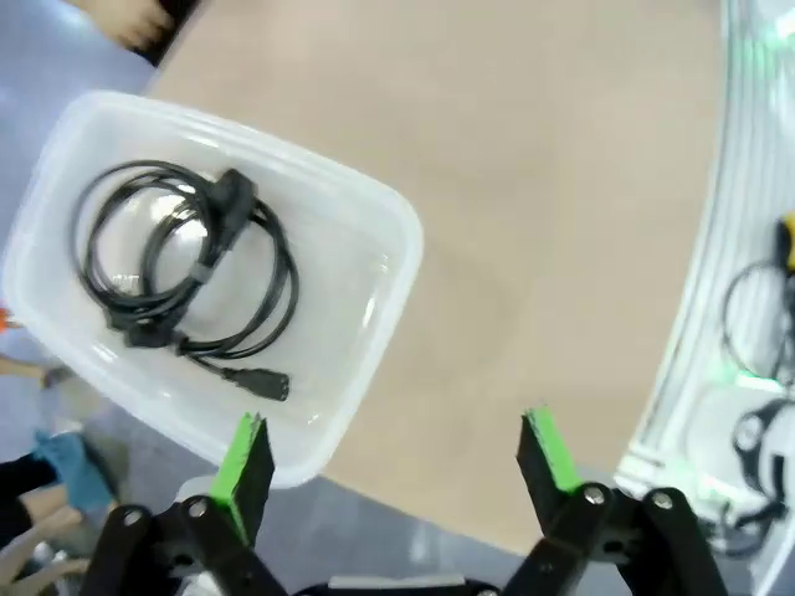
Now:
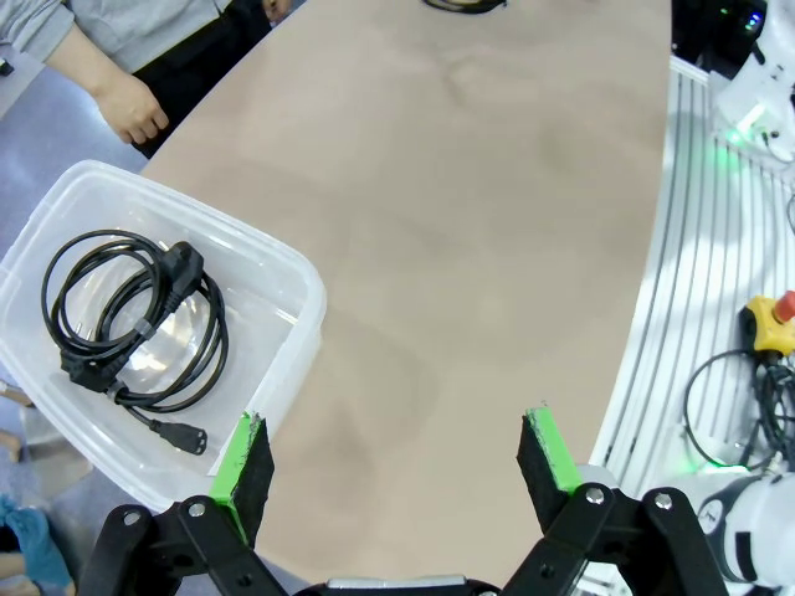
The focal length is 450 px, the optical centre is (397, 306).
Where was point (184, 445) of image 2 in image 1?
[266, 392]
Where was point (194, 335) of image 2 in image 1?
[258, 271]
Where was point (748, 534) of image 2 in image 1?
[782, 459]
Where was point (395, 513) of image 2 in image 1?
[481, 435]
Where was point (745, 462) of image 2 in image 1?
[775, 375]
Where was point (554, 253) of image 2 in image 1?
[625, 166]
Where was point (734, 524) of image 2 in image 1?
[770, 445]
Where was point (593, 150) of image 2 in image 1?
[656, 55]
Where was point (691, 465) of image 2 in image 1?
[728, 373]
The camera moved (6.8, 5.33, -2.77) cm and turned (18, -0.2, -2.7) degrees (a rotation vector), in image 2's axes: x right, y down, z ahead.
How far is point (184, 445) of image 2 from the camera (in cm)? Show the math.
Match in image 1: (266, 392)
Lens distortion: too large to triangulate
Estimated depth ≈ 33.8 cm
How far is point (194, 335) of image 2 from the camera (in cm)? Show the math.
Match in image 1: (258, 271)
Lens distortion: too large to triangulate
Estimated depth ≈ 39.9 cm
